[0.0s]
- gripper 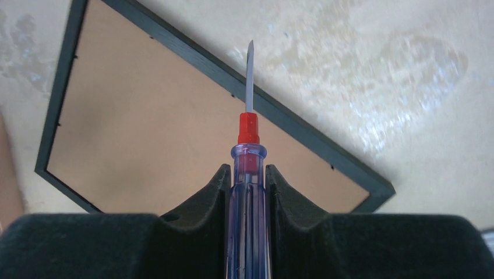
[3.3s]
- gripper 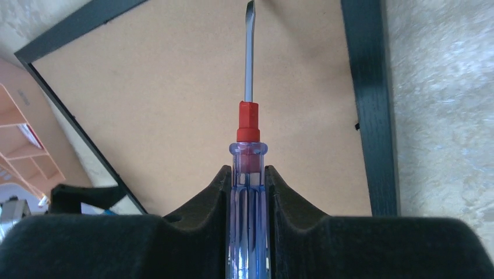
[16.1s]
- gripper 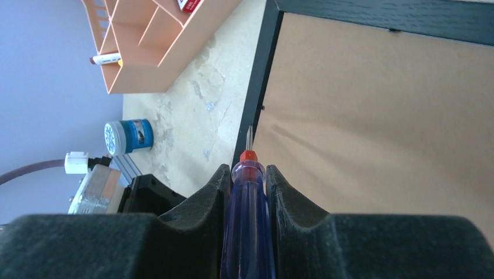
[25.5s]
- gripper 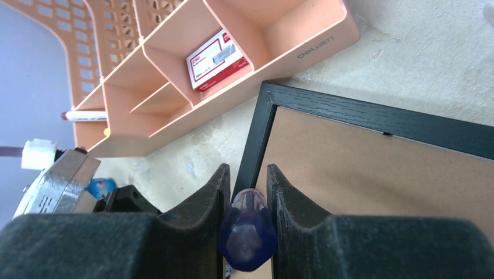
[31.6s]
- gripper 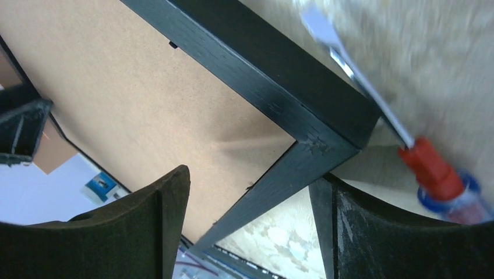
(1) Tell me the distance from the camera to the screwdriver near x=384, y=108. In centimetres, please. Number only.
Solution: 9.6
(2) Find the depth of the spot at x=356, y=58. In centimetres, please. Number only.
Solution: 9.3
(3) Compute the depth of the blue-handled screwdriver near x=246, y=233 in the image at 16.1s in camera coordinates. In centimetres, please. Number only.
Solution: 10.4
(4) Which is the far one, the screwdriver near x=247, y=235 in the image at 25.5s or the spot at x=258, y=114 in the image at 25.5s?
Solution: spot at x=258, y=114 in the image at 25.5s
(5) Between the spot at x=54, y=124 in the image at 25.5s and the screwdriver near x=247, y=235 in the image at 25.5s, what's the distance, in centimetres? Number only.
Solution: 53.5
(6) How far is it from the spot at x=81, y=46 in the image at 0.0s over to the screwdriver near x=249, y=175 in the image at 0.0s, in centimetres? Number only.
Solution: 33.6
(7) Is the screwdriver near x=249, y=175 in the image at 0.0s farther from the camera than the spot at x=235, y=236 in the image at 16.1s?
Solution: Yes
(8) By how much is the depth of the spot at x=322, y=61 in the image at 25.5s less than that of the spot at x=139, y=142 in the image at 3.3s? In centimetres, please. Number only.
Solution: 12.5
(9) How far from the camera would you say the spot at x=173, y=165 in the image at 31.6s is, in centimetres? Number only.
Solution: 27.0
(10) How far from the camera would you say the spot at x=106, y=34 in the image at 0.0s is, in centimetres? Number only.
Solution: 31.7
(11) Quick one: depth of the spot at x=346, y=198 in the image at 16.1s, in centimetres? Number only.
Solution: 20.2
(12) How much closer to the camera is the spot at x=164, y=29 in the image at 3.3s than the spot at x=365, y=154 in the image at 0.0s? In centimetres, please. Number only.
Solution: 8.3
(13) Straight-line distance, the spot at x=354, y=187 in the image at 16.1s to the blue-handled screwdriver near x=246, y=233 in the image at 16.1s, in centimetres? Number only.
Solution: 12.3
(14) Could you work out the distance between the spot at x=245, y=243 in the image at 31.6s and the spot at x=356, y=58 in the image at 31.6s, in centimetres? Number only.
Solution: 29.8
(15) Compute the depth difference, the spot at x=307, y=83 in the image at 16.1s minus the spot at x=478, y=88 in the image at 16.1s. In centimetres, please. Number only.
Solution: 7.6
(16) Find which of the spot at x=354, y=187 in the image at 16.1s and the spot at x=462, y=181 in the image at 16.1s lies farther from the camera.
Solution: spot at x=354, y=187 in the image at 16.1s
